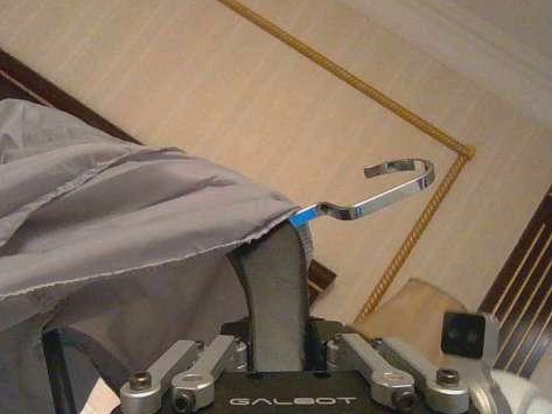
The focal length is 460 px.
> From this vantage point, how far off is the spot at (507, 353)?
approx. 1.85 meters
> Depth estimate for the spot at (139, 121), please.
approx. 2.01 meters
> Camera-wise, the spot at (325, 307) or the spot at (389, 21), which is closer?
the spot at (325, 307)
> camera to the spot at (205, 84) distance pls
approx. 2.07 meters
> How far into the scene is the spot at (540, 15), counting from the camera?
approx. 1.97 meters
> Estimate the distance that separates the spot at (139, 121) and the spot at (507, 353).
approx. 1.80 meters
